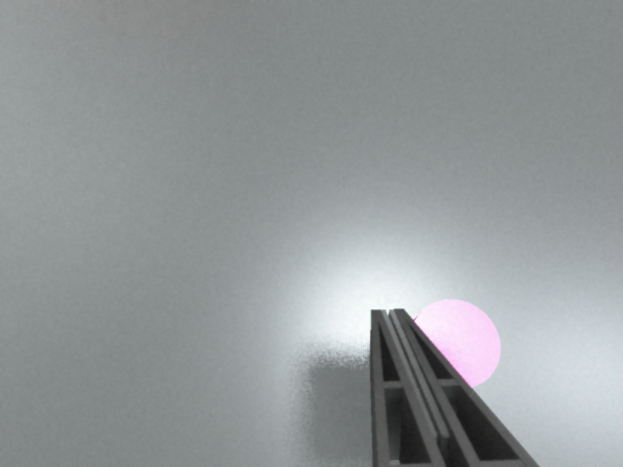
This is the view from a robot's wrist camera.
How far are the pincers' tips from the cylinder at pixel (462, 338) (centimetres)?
About 6.6 centimetres
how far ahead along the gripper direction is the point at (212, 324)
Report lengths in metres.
About 0.093 metres
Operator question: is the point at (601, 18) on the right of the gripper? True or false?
True
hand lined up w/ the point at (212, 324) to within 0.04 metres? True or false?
False
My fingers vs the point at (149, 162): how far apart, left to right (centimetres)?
12.0 centimetres to the left
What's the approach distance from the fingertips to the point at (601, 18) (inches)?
About 6.4 inches
